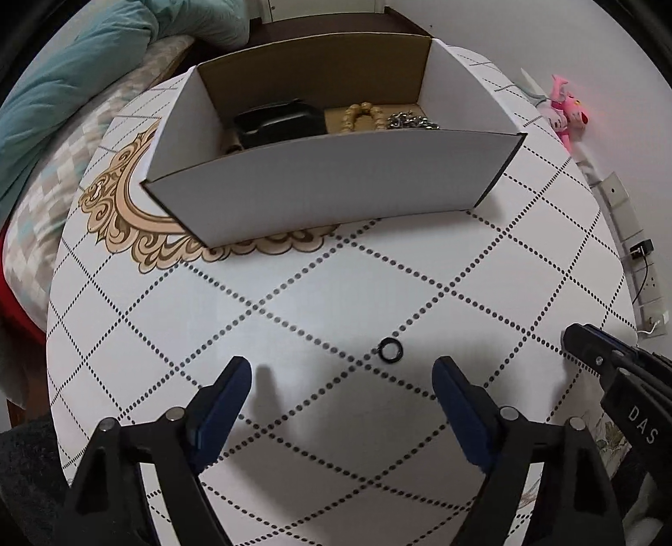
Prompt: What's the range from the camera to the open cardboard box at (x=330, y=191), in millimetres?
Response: In this image, the depth of the open cardboard box at (x=330, y=191) is roughly 123 mm.

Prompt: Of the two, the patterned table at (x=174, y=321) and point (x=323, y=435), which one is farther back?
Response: From the camera's viewpoint, the farther of the patterned table at (x=174, y=321) and point (x=323, y=435) is the patterned table at (x=174, y=321).

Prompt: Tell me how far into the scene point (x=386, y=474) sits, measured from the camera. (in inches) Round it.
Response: From where the picture was taken, point (x=386, y=474) is about 4 in away.

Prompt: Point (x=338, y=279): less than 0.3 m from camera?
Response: Yes.

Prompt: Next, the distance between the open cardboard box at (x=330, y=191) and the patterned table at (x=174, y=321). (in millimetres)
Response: The distance from the open cardboard box at (x=330, y=191) to the patterned table at (x=174, y=321) is 118 mm.

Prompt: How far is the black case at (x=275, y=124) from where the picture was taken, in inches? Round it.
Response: In camera coordinates, the black case at (x=275, y=124) has a depth of 6 in.

